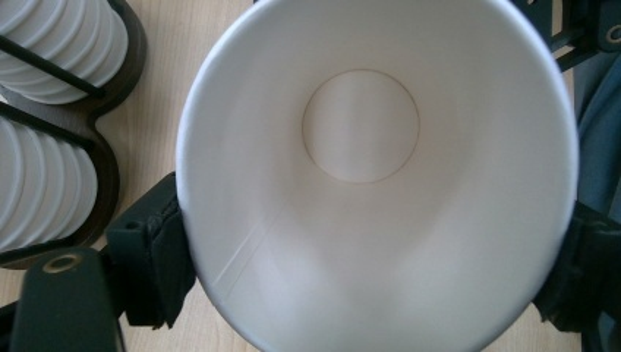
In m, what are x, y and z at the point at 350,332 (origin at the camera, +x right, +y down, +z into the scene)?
(0.011, 0.041, 0.084)

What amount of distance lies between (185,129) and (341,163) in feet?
0.275

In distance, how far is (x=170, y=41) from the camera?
24.1 centimetres

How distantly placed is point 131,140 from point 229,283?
0.192m

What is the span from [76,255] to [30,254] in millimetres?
159

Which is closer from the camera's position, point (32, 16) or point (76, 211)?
point (32, 16)

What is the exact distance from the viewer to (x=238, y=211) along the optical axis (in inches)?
3.64

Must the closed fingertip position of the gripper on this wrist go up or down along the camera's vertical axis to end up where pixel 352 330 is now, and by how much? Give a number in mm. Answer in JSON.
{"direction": "down", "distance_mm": 39}

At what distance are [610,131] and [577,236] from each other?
24.2 centimetres

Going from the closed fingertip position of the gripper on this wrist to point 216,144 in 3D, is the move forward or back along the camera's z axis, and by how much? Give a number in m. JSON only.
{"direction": "back", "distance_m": 0.030}

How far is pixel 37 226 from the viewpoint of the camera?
0.173m

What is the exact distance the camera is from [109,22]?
8.13 inches

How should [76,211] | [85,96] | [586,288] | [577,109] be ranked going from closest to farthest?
[586,288]
[76,211]
[85,96]
[577,109]

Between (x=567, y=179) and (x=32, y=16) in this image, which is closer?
(x=567, y=179)

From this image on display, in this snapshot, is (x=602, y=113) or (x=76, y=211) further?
(x=602, y=113)

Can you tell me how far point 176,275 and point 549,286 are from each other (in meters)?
0.085

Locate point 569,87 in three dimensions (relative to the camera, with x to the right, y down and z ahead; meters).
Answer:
(0.204, -0.070, 0.248)

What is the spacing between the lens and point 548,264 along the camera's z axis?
0.224ft

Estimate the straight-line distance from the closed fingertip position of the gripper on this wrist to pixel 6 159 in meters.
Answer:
0.160

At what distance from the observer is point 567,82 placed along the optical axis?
0.816 feet

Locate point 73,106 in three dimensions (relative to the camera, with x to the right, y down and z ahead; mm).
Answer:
(-165, -49, 220)

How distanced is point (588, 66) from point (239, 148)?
300mm

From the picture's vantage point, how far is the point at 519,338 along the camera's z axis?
0.220 meters

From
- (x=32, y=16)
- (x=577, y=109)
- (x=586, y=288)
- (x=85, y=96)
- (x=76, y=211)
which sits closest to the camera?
(x=586, y=288)

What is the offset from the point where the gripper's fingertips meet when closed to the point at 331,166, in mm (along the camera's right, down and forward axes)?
(0, -6, 34)

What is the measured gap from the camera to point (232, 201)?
90mm

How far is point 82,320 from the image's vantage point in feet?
0.163
